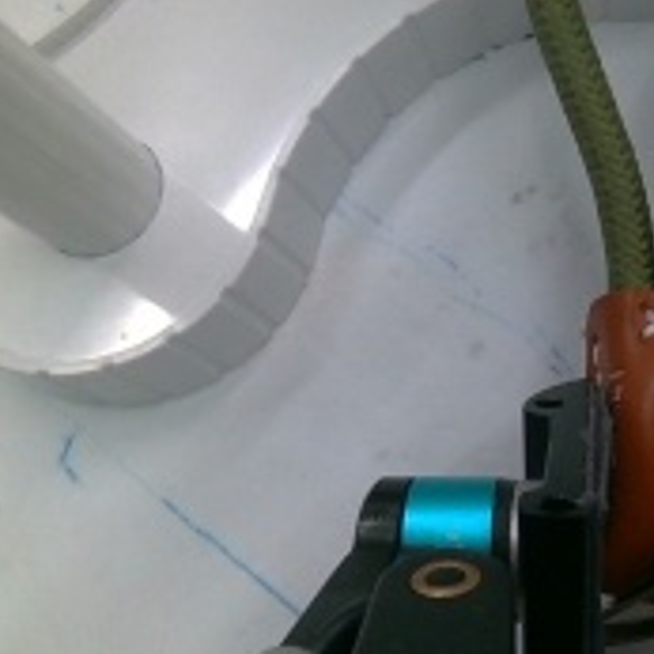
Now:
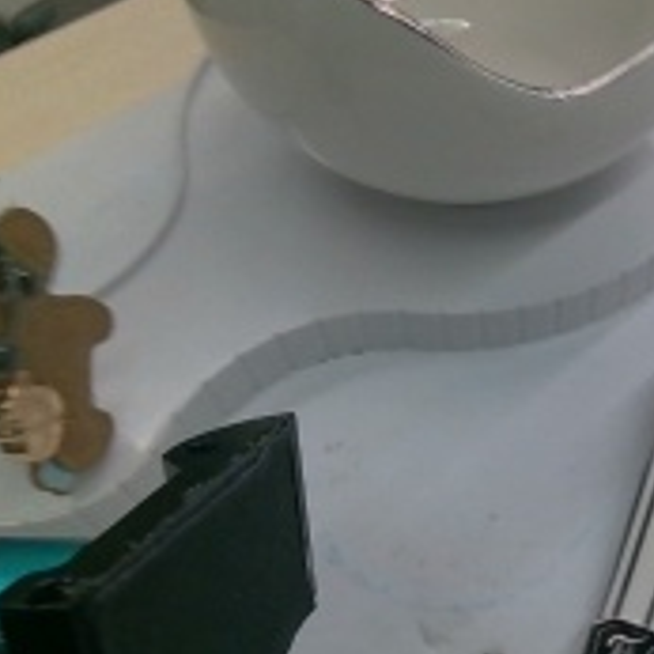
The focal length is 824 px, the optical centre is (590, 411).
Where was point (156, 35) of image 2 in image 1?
out of view
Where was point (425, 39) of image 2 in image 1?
out of view
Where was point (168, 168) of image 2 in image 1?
out of view
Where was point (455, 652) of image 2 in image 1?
out of view
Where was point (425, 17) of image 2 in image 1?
out of view
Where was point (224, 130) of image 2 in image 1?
out of view
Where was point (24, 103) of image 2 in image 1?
out of view
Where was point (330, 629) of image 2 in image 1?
hidden
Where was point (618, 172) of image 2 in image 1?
out of view
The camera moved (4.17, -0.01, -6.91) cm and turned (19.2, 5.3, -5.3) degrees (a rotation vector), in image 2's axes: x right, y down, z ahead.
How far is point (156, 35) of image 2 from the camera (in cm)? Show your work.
Match in image 1: out of view, so can't triangulate
Depth ≈ 30.4 cm
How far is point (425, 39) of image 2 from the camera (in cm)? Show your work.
Match in image 1: out of view, so can't triangulate
Depth ≈ 15.9 cm
